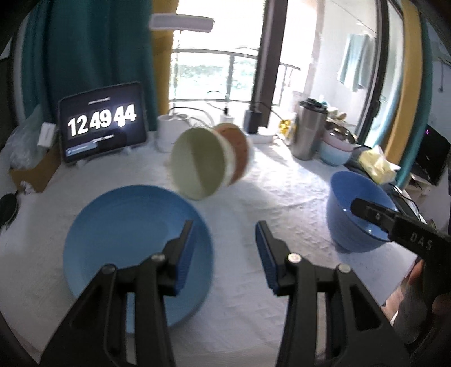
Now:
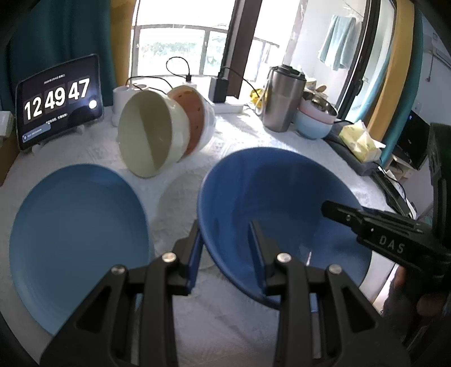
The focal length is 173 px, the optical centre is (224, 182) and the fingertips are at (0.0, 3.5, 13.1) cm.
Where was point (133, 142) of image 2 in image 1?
[184, 169]
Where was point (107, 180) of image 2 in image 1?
[168, 201]
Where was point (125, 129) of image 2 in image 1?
[178, 157]
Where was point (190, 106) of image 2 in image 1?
[233, 140]
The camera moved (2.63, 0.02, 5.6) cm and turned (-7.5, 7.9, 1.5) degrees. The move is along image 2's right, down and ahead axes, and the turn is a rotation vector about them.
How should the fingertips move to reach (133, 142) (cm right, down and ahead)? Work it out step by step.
Same point in image 1: (184, 169)
Lens distortion: too large to triangulate
Depth by eye ≈ 24.4 cm
Right of the camera ≈ -14.6 cm
Down from the camera ≈ -6.2 cm
From the fingertips = (right, down, depth) − fingertips = (-14.6, -6.2, 24.4) − (0.0, 3.5, 13.1) = (-14.6, -9.7, 11.3) cm
Between the fingers? no
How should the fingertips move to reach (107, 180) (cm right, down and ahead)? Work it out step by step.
Same point in image 1: (168, 201)
Lens distortion: too large to triangulate
Depth by eye ≈ 16.5 cm
Right of the camera ≈ -13.3 cm
Down from the camera ≈ -0.2 cm
From the fingertips = (right, down, depth) − fingertips = (-13.3, -0.2, 16.5) − (0.0, 3.5, 13.1) = (-13.3, -3.7, 3.4) cm
Between the fingers? no
